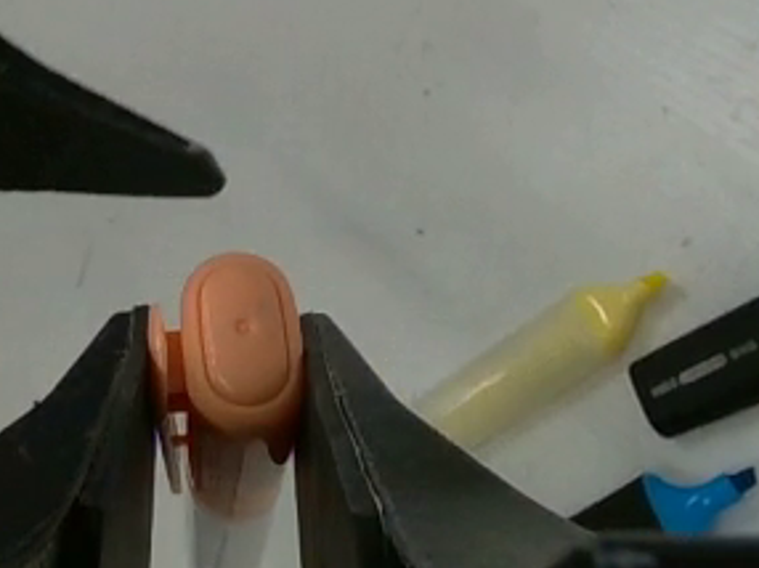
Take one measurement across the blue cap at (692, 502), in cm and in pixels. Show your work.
True size ≈ 2.2 cm
Edge pixels: (652, 505), (739, 500)
Size in the image = √((739 − 652)² + (505 − 500)²) = 87 px
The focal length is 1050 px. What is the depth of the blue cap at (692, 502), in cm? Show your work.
Distance from the camera = focal length × true size ÷ size in the image = 1050 × 2.2 ÷ 87 = 26.6 cm
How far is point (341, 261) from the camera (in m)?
0.41
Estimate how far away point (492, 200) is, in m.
0.37
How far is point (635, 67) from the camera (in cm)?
34.2
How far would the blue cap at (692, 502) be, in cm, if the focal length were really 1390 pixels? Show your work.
Distance from the camera = focal length × true size ÷ size in the image = 1390 × 2.2 ÷ 87 = 35.1 cm
